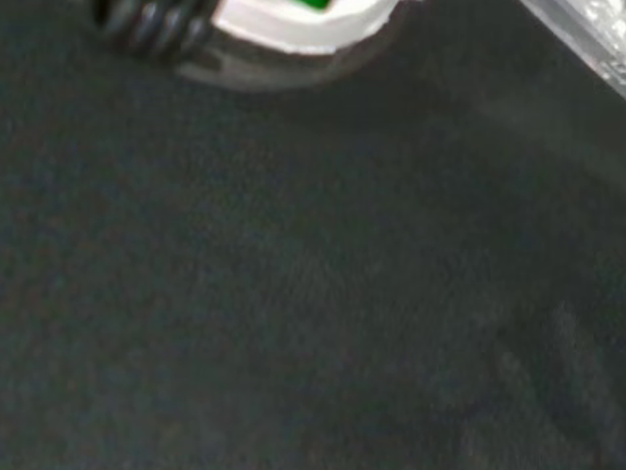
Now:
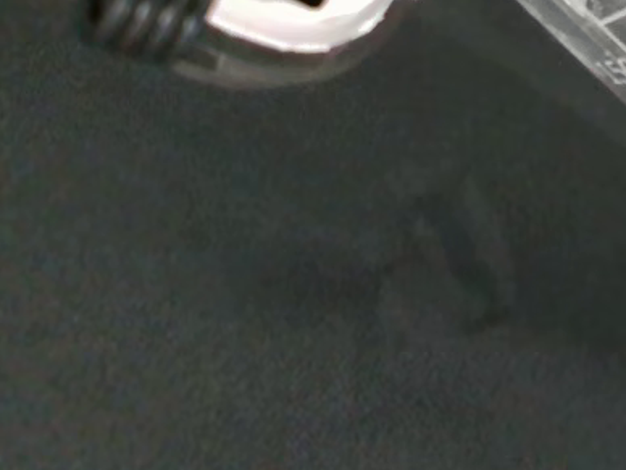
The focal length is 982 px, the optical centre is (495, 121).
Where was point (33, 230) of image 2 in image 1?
[82, 367]
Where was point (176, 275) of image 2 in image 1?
[233, 418]
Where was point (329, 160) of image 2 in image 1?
[401, 285]
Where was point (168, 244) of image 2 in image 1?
[225, 382]
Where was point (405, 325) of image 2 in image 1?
out of view
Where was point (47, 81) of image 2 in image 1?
[103, 205]
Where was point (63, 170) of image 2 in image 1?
[116, 300]
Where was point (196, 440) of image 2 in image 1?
out of view
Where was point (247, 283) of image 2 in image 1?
[311, 428]
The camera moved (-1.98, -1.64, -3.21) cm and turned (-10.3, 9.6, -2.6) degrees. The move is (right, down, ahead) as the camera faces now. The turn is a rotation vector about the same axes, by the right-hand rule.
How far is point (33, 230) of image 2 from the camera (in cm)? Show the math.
In image 1: (82, 367)
Lens distortion: small
With the camera's turn undone = (82, 367) rotated by (10.3, -9.6, 2.6) degrees = (-121, 175)
Parallax in x = -121 − 33 = -154 px
Pixels from centre = -121 − 495 = -616 px
Depth = (focal length × move right − pixels from centre × move ahead) / parallax = (982 × (-1.98) − (-616) × (-3.21)) / (-154) = (-1944.36 − 1977.36) / (-154) = -3921.72 / (-154) = 25.5 cm
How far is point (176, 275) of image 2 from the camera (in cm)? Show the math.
In image 1: (233, 418)
Lens distortion: small
With the camera's turn undone = (233, 418) rotated by (10.3, -9.6, 2.6) degrees = (50, 229)
Parallax in x = 50 − 176 = -126 px
Pixels from centre = 50 − 495 = -445 px
Depth = (focal length × move right − pixels from centre × move ahead) / parallax = (982 × (-1.98) − (-445) × (-3.21)) / (-126) = (-1944.36 − 1428.45) / (-126) = -3372.81 / (-126) = 26.8 cm
